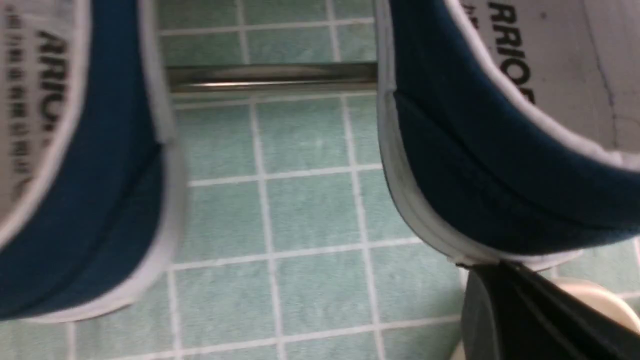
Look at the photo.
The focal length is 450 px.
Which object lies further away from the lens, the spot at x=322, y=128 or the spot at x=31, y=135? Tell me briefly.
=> The spot at x=322, y=128 is further.
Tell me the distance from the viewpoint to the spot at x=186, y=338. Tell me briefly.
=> 21.3 centimetres from the camera.
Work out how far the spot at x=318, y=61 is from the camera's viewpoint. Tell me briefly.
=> Around 23.9 centimetres.
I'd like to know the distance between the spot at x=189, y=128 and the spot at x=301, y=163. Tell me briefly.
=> About 5.9 centimetres, straight-line.
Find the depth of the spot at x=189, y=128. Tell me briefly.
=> Close to 22.9 centimetres.
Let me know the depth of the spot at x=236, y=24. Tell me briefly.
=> 23.9 centimetres or so.
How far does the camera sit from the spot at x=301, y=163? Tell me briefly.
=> It's about 23.1 centimetres away.
